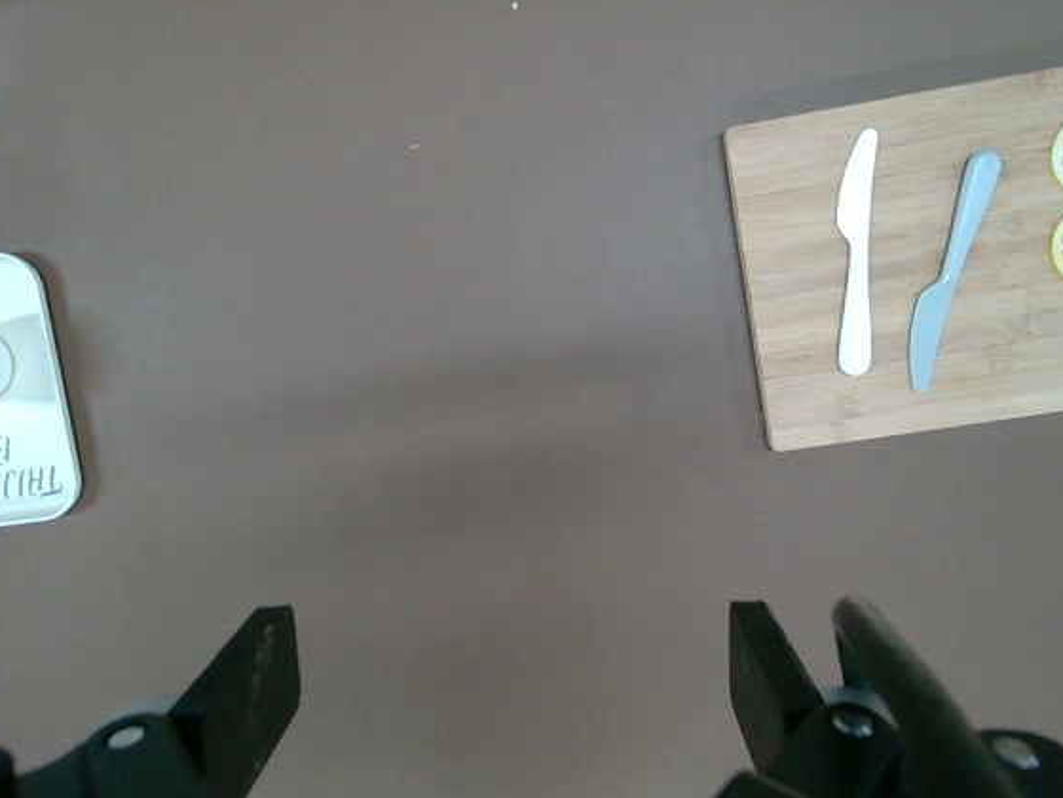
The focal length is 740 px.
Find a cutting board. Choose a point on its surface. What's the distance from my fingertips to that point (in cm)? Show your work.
Where the fingertips would meet: pixel (512, 614), depth ≈ 16.4 cm
Cutting board: pixel (1035, 342), depth ≈ 52.4 cm
Ahead = object depth − fingertip depth = 52.4 − 16.4 = 36.0 cm
Right of the fingertips ≈ 35.2 cm
Down from the fingertips ≈ -6.3 cm
Straight-line distance = √(ahead² + right² + down²) = √(36.0² + 35.2² + (-6.3)²) = 50.7 cm
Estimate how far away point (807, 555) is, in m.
0.558
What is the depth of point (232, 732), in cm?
12.0
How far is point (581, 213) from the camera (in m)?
0.552
